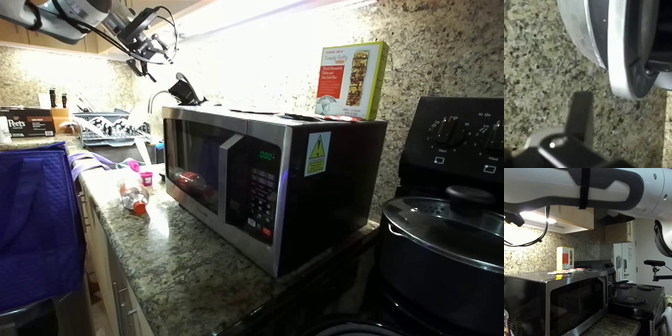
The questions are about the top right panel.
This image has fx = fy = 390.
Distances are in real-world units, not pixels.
how far away is the spot at (580, 140) from the spot at (514, 71)
Roughly 38 centimetres
how far away is the spot at (564, 166) from the spot at (506, 138)
Roughly 43 centimetres
how far away is the spot at (669, 95) from the spot at (561, 166)
Roughly 64 centimetres
Is the spot at (627, 114) at less than 40 centimetres from the camera? True or false?
False
